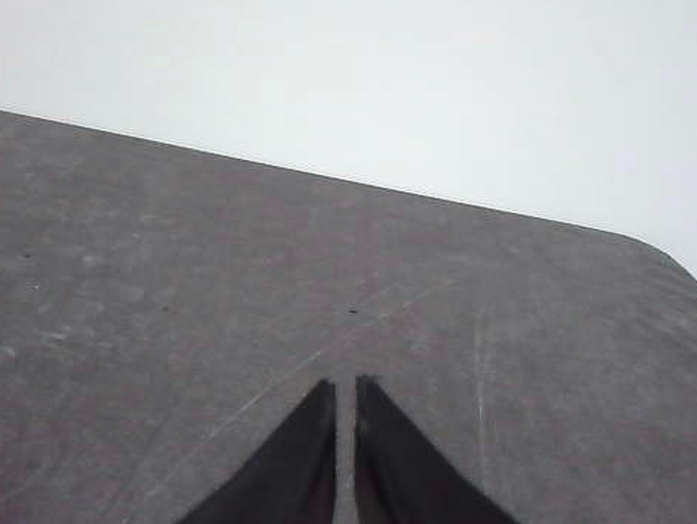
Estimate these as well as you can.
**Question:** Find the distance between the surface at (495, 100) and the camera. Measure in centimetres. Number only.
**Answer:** 69.5

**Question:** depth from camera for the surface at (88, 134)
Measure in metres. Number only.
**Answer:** 0.682

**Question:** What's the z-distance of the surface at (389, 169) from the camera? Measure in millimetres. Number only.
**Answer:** 726

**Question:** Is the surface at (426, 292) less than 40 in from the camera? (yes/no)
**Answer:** yes

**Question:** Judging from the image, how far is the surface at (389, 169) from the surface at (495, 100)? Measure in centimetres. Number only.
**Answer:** 13.2

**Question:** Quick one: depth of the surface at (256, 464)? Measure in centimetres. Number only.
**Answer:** 9.2

